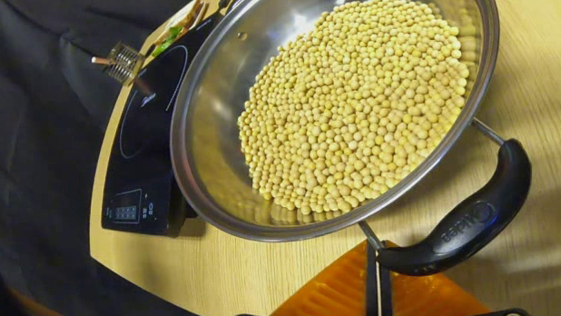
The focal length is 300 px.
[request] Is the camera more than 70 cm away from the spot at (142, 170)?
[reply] No.
